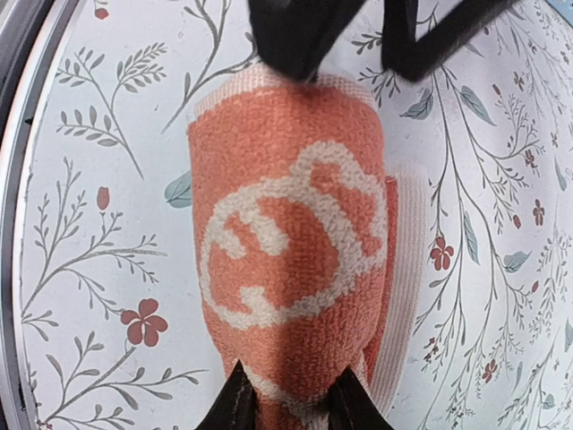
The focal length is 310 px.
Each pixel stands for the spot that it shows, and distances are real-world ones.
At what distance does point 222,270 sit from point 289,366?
1.15 inches

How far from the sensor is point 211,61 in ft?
0.37

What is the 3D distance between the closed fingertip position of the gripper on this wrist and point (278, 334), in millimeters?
36

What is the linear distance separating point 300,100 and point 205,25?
0.269 ft

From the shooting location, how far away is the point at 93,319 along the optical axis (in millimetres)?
96

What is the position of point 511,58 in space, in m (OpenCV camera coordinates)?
(0.161, -0.111, 0.160)

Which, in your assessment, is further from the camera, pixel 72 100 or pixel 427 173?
pixel 427 173

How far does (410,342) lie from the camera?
0.408 ft

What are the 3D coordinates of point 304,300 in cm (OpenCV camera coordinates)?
(0.4, 2.0, 6.6)

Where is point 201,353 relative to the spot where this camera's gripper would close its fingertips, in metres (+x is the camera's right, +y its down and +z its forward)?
(-0.034, 0.001, 0.011)

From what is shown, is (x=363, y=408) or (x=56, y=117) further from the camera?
(x=56, y=117)

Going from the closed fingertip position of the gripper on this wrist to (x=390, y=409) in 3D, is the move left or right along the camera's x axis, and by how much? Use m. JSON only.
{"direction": "right", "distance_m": 0.048}

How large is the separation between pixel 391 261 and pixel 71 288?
0.12m

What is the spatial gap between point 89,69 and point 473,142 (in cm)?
18.8

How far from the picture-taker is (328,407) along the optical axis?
65mm

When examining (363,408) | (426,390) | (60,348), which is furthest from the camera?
(426,390)

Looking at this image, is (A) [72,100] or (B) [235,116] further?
(A) [72,100]

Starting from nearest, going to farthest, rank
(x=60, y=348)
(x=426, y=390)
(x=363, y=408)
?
1. (x=363, y=408)
2. (x=60, y=348)
3. (x=426, y=390)

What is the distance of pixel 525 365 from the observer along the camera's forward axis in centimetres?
14.6

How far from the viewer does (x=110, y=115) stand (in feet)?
0.33

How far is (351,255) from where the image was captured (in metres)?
0.07

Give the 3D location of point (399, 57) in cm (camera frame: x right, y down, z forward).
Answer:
(3.8, -5.3, 9.0)

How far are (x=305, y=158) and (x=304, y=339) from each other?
0.135ft

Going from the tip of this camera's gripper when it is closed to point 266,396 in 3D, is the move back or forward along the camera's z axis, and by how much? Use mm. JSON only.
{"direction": "back", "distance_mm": 26}

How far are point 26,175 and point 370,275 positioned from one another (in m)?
0.13

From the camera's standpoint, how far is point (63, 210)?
9.5 cm

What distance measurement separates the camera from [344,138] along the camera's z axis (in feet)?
0.22
